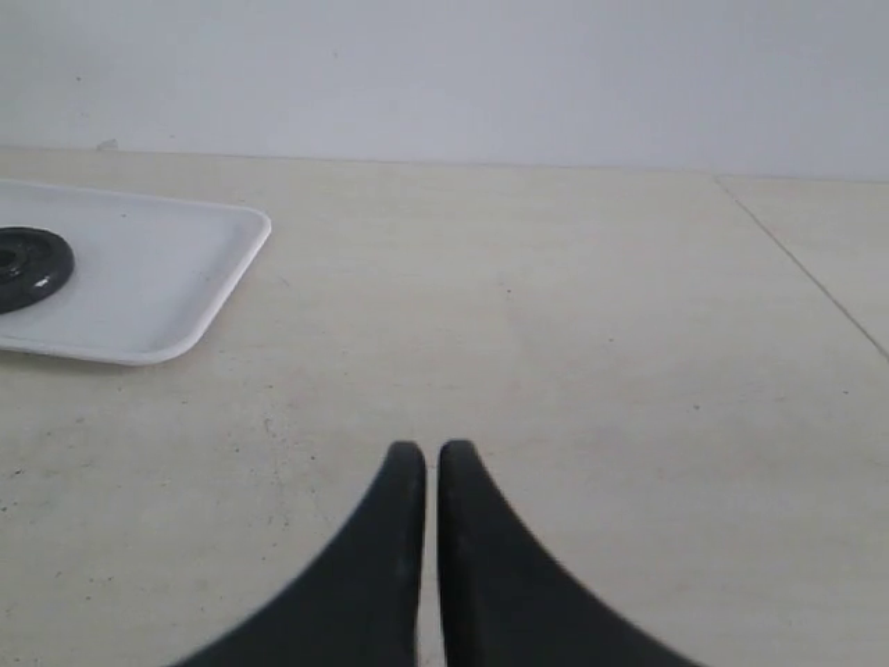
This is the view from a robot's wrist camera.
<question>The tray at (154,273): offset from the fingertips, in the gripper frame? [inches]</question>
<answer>left 7.6 inches, down 2.9 inches, forward 13.8 inches</answer>
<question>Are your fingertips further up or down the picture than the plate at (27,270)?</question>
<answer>down</answer>
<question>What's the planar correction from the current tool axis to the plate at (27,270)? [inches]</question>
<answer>left 10.3 inches, down 2.4 inches</answer>
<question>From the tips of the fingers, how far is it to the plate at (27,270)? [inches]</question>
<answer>16.5 inches</answer>
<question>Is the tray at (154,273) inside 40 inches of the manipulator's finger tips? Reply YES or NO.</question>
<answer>YES</answer>
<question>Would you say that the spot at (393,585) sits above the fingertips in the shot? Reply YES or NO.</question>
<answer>NO</answer>
